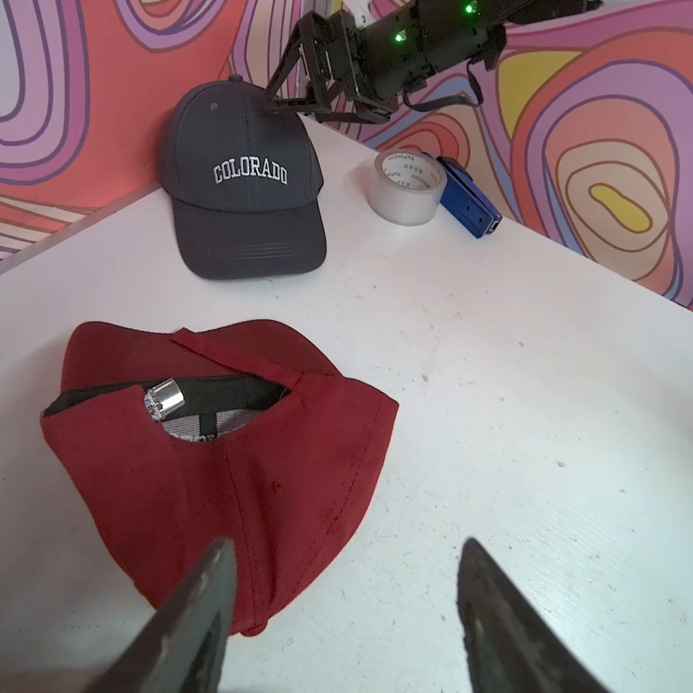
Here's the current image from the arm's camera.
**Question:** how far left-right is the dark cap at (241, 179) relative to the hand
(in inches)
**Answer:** 4.1 in to the left

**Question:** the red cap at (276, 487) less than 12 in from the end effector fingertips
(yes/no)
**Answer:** yes

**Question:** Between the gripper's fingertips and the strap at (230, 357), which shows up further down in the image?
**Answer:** the gripper's fingertips

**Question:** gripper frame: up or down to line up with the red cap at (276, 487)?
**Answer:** down

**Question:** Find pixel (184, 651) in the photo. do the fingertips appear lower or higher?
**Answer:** higher

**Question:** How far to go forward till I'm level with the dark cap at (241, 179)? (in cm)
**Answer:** around 37.5 cm

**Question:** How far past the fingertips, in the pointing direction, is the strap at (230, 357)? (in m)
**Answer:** around 0.207 m

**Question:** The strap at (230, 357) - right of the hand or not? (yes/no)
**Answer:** no

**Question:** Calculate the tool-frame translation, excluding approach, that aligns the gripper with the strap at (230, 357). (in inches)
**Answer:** 3.5 in to the left; 2.4 in down

